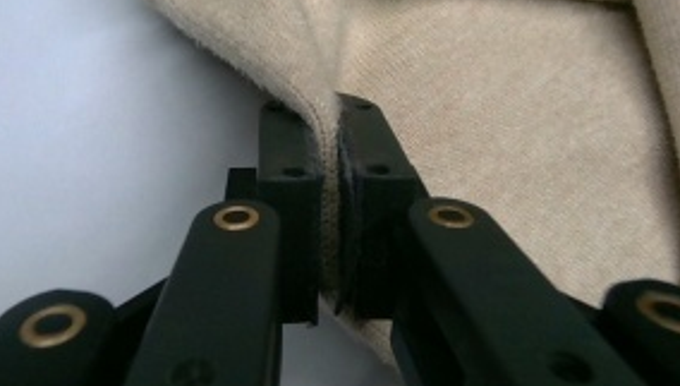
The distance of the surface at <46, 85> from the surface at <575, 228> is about 6 in.
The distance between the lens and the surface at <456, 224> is 3 in.
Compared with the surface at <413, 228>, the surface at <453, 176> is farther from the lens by 2 in.
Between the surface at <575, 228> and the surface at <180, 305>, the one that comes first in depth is the surface at <180, 305>.
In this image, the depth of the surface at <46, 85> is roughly 5 in.
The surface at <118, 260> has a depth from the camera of 4 in.
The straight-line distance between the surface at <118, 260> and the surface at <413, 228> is 3 in.
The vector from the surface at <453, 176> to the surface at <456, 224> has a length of 2 in.
